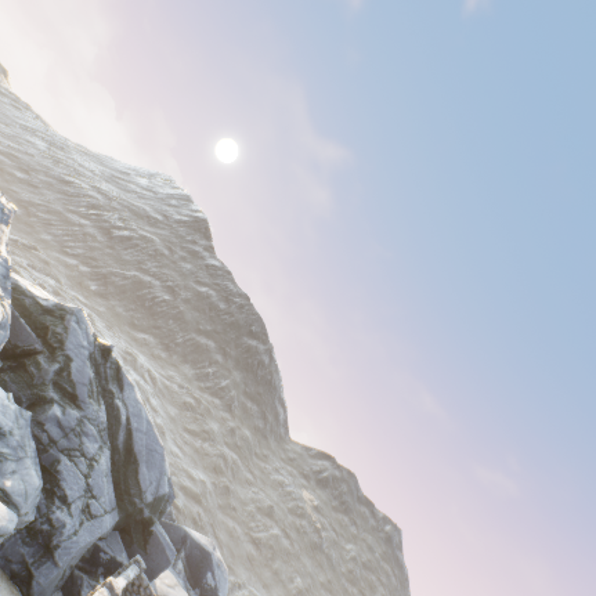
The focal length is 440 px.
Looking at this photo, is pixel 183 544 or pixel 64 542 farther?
pixel 183 544

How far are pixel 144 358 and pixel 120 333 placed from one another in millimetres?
6465

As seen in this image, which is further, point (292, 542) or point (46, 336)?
point (292, 542)

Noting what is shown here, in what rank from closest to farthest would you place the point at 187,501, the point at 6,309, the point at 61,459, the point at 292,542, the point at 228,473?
the point at 6,309, the point at 61,459, the point at 187,501, the point at 228,473, the point at 292,542

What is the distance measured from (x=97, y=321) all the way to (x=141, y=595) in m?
56.2

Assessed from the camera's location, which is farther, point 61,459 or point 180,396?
point 180,396

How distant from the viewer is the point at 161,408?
64071 millimetres

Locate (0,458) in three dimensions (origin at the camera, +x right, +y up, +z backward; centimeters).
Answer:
(-990, -532, -1365)

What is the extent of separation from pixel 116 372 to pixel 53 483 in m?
7.69

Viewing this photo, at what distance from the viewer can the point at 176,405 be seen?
236ft

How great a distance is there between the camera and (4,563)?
15.1 metres

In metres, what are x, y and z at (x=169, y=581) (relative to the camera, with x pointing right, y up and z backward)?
(-7.53, -16.24, -24.60)

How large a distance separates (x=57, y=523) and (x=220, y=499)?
5074 cm

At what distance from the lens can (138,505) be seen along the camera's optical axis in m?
21.9

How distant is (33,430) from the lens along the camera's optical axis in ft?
57.1

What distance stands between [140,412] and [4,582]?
10590mm

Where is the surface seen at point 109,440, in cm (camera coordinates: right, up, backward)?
(-989, -741, -2199)

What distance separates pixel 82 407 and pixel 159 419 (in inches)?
1621

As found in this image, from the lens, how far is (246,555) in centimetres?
5948

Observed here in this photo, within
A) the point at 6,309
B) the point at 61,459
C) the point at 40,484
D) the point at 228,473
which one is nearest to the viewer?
the point at 40,484

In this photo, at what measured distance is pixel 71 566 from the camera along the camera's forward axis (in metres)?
17.5

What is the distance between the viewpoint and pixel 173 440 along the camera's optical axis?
6053 centimetres

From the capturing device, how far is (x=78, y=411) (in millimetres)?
19893
